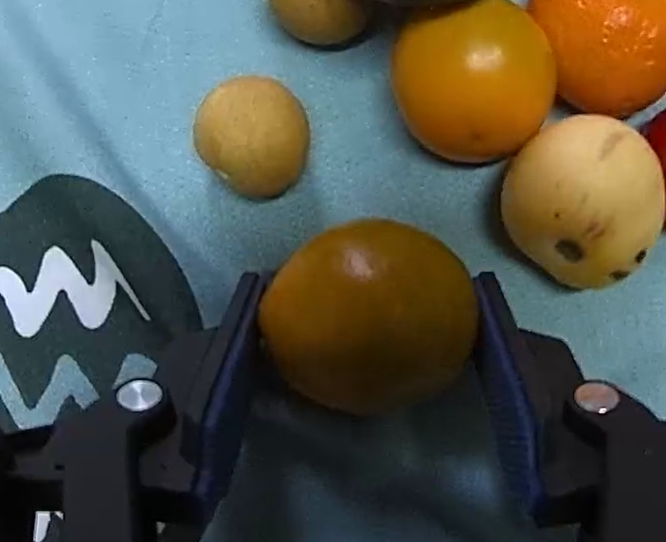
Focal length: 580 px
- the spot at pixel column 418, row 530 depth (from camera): 12.0 centimeters.
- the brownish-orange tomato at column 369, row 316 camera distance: 9.9 centimeters.
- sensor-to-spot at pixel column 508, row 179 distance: 12.0 centimeters.
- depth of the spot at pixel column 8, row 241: 12.7 centimeters.
